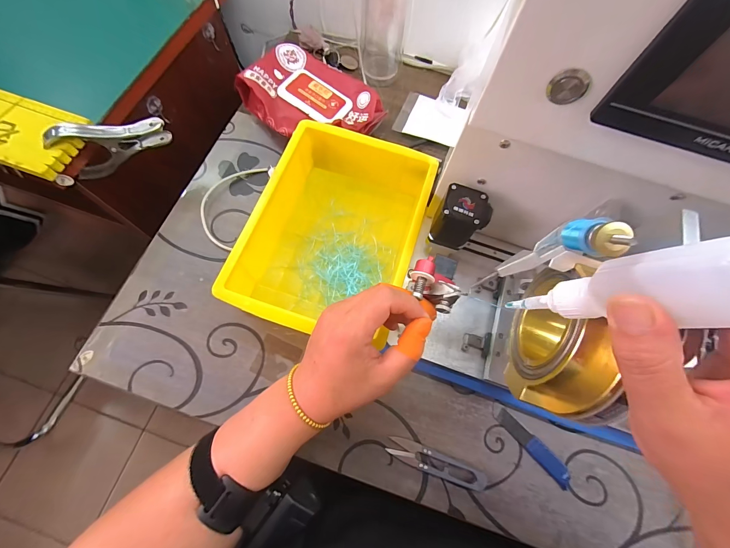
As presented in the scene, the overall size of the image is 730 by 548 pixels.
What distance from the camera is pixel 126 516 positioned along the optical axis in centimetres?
23.9

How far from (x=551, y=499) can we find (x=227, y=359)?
0.375 metres

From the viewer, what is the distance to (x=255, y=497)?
0.255 metres

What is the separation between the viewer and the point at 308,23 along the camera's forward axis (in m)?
0.515

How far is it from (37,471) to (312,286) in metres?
1.196

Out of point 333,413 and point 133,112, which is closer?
point 333,413

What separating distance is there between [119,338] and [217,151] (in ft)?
0.891

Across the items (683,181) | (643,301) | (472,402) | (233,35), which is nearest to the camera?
(643,301)

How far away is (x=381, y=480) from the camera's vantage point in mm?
316

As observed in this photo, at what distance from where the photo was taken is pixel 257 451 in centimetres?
24.1

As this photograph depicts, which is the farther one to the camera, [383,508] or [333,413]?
[383,508]

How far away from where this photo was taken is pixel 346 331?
0.217m

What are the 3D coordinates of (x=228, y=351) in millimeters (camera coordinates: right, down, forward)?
(-156, 89, 352)

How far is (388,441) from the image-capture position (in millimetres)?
328

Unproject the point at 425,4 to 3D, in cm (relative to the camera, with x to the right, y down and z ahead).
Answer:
(8.9, -39.5, 45.1)

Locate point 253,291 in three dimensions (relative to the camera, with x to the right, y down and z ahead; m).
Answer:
(-0.133, 0.021, 0.367)

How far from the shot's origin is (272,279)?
382mm

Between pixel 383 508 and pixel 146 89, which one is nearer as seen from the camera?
pixel 383 508

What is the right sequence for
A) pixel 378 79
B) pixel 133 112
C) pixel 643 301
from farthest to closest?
1. pixel 378 79
2. pixel 133 112
3. pixel 643 301

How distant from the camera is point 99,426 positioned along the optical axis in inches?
39.62

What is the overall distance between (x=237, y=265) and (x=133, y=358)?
169mm

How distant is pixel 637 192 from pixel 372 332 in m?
0.269

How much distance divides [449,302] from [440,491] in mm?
213
